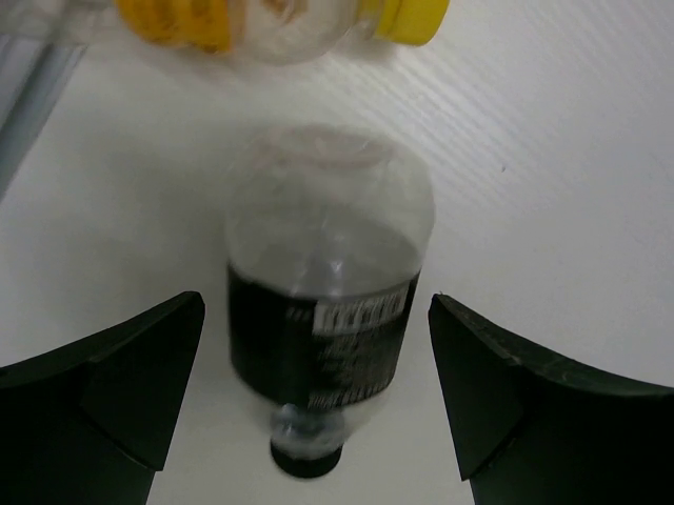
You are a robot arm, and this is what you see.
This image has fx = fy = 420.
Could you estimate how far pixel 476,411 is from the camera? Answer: 4.0in
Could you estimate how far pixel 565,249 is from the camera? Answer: 7.1in
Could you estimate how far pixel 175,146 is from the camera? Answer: 6.1in
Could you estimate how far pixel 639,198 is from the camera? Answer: 6.9in
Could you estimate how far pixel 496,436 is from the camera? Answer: 3.6in
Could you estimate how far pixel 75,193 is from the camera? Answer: 6.2in
